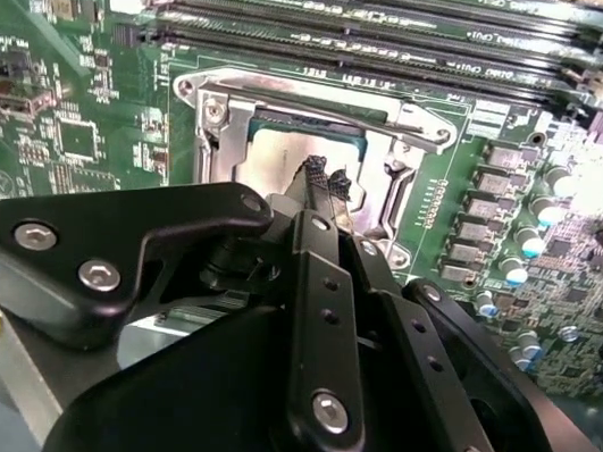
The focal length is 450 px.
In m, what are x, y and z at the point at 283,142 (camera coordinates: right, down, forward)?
(-0.007, -0.030, 0.162)

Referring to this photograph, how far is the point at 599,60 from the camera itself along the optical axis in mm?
135

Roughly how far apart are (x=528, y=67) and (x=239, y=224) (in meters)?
0.108

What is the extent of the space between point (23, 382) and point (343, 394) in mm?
48

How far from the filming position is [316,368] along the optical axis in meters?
0.069

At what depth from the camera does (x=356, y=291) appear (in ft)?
0.360

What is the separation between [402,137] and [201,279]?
91mm

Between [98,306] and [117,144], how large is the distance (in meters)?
0.129

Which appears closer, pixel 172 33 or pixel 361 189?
pixel 172 33

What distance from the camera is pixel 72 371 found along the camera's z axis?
0.065 meters

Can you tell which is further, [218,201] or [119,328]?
[218,201]

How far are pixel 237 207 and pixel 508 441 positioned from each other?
0.075 meters

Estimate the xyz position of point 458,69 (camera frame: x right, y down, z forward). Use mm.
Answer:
(51, -51, 149)

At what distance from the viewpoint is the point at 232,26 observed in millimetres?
147

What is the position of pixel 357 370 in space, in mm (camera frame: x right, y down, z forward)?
(9, 23, 73)

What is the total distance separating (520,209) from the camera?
0.574 ft

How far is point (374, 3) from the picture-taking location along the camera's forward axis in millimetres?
140

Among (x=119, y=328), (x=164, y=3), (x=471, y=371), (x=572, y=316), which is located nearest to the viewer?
(x=119, y=328)

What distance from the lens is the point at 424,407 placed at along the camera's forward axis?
0.073m

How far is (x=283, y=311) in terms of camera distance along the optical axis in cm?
8.9

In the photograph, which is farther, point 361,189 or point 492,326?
point 492,326

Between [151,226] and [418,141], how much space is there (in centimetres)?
10.7

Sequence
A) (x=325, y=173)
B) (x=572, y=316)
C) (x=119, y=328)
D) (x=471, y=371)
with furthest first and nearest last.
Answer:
1. (x=572, y=316)
2. (x=325, y=173)
3. (x=471, y=371)
4. (x=119, y=328)
